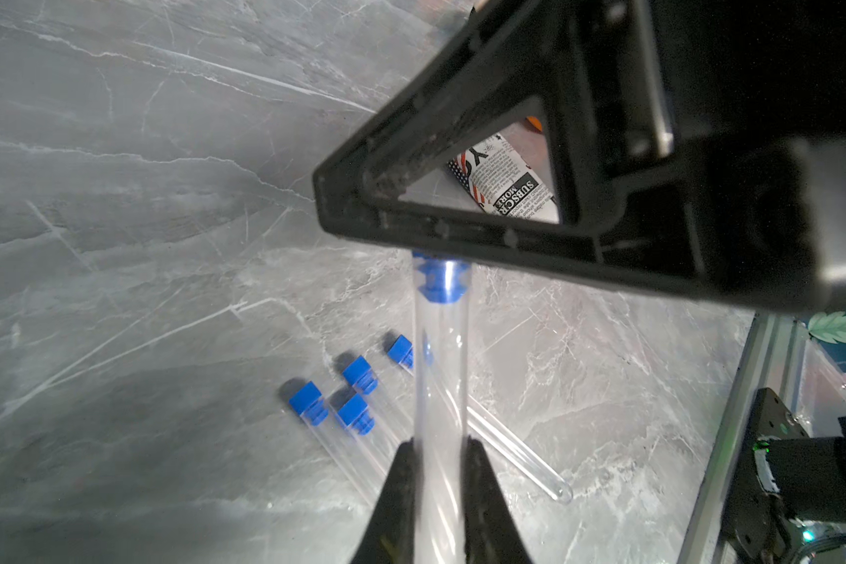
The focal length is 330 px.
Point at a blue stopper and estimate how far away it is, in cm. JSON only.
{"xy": [306, 402], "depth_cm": 18.5}
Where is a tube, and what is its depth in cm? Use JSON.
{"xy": [441, 277], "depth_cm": 8.1}
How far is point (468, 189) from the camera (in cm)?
32.0
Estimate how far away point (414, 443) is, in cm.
8.6
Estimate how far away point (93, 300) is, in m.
0.17
